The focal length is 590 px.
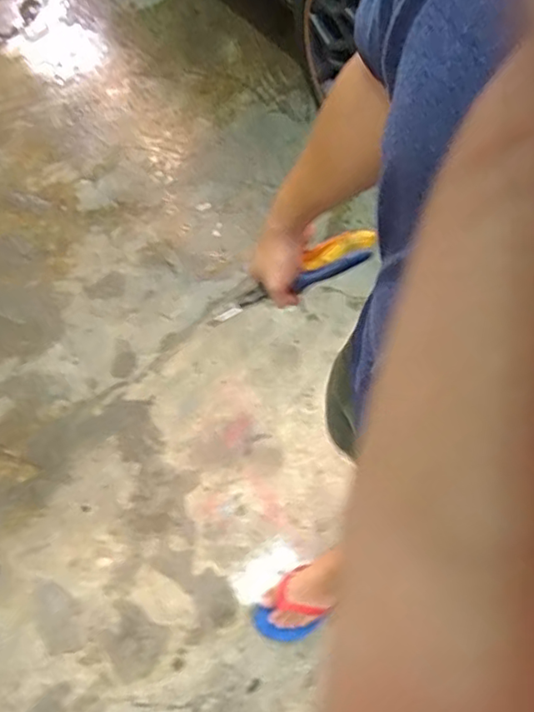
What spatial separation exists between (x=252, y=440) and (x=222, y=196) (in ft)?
2.87

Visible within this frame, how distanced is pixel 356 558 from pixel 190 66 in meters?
1.93

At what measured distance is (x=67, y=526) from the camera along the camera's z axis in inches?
56.57

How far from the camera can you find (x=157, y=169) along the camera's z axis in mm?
2016

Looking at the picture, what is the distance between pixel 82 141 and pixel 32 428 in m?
1.06

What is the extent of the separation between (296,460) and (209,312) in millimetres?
522

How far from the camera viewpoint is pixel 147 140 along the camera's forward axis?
2.08 metres

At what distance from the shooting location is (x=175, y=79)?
7.378 ft

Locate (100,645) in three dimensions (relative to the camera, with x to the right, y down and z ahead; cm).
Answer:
(-37.3, 64.9, 130.7)

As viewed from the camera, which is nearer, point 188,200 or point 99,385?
point 99,385

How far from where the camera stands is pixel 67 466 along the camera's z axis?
4.965 feet

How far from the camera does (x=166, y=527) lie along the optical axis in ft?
4.70

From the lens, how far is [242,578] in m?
1.36

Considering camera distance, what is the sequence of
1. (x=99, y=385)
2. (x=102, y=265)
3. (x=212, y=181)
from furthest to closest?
1. (x=212, y=181)
2. (x=102, y=265)
3. (x=99, y=385)

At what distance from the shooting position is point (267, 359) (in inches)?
64.71

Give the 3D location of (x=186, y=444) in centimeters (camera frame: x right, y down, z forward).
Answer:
(-21.1, 23.1, 153.0)

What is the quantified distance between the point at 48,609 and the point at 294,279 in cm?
106.1

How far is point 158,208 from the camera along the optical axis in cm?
193.0

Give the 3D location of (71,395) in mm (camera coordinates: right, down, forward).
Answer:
(-540, 108, 1622)

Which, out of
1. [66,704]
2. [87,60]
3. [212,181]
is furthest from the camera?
[87,60]

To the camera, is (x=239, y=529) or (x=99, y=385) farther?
(x=99, y=385)

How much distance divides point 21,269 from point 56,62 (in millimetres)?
976

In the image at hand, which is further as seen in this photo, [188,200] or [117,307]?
[188,200]
